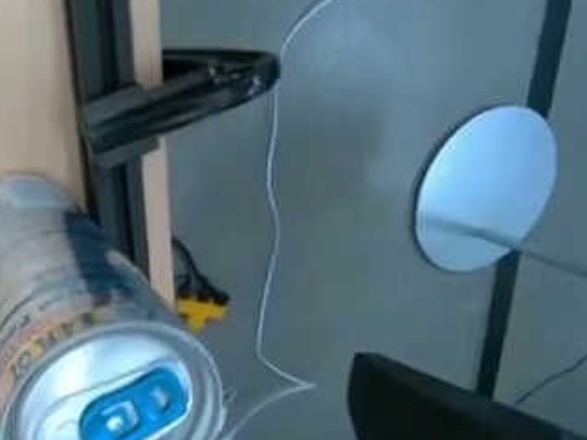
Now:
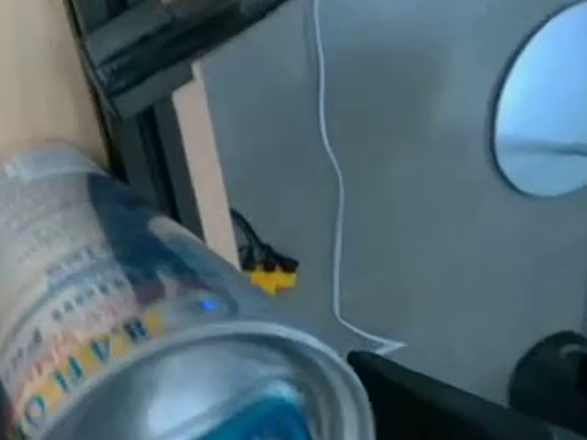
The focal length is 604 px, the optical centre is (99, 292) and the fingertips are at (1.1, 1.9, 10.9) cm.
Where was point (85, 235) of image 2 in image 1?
[61, 256]
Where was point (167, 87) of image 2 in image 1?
[139, 151]
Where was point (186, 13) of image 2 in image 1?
[159, 100]
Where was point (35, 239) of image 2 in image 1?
[26, 254]
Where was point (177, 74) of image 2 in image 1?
[147, 143]
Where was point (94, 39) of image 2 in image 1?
[89, 108]
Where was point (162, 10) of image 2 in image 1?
[143, 94]
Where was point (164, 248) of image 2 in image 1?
[113, 272]
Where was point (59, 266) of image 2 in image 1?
[42, 276]
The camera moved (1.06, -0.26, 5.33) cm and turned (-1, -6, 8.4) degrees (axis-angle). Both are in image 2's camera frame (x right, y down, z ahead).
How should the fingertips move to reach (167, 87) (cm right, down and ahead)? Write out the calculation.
Match in image 1: (139, 151)
Lens distortion: small
With the camera's turn undone = (139, 151) rotated by (1, 6, -8.4) degrees = (181, 129)
Shift in y = 129 − 87 = 42 px
Pixels from centre = 129 − 292 = -163 px
Depth = (focal length × move down − pixels from centre × move ahead) / shift = (604 × (-0.26) − (-163) × 5.33) / 42 = (-157.04 − (-868.79)) / 42 = 711.75 / 42 = 16.9 cm
Right of the camera = (x − centre x) × depth / focal length = (167 − 99) × 16.9 / 604 = 1.9 cm
Down from the camera = (y − centre y) × depth / focal length = (87 − 292) × 16.9 / 604 = -5.7 cm
Offset = (right, down, depth) − fingertips = (1.9, -5.7, 16.9) − (1.1, 1.9, 10.9) = (0.8, -7.6, 6.0) cm
Between the fingers? no
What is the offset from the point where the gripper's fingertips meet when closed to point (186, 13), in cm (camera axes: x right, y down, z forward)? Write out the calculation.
Match in image 1: (159, 100)
Lens distortion: small
With the camera's turn undone = (159, 100) rotated by (1, 6, -8.4) degrees = (194, 74)
Shift in y = 74 − 13 = 61 px
Pixels from centre = 74 − 292 = -218 px
Depth = (focal length × move down − pixels from centre × move ahead) / shift = (604 × (-0.26) − (-218) × 5.33) / 61 = (-157.04 − (-1161.94)) / 61 = 1004.9 / 61 = 16.5 cm
Right of the camera = (x − centre x) × depth / focal length = (186 − 99) × 16.5 / 604 = 2.4 cm
Down from the camera = (y − centre y) × depth / focal length = (13 − 292) × 16.5 / 604 = -7.6 cm
Offset = (right, down, depth) − fingertips = (2.4, -7.6, 16.5) − (1.1, 1.9, 10.9) = (1.3, -9.5, 5.6) cm
Between the fingers? no
